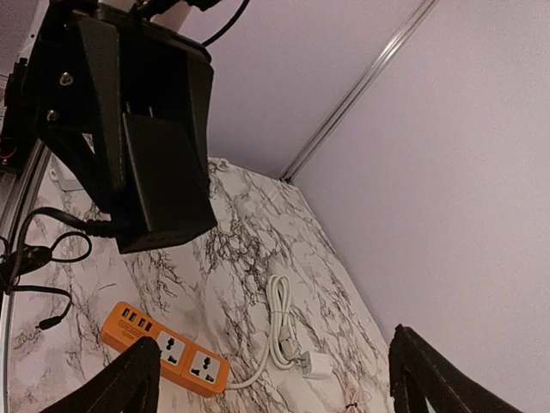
[request] To line the hand up with the black plug at (x=165, y=185), how far left or right, and how far up or down in inches? Count right and up as positive.
[reply] [-1.5, +1.9]
[request] What left-right shift would put the TCP in line with the small white block at (x=311, y=367) in inches? Positive means right.
[reply] +2.6
[request] How far from the camera would you say the black plug at (x=165, y=185) is in inches?
[reply] 4.0
[request] How far does the hand need to go straight ahead to be even with the small white block at (x=311, y=367) in inches?
[reply] 7.7
[request] In this wrist-cam shot, should you move up or down to point straight at the small white block at (x=311, y=367)?
[reply] down
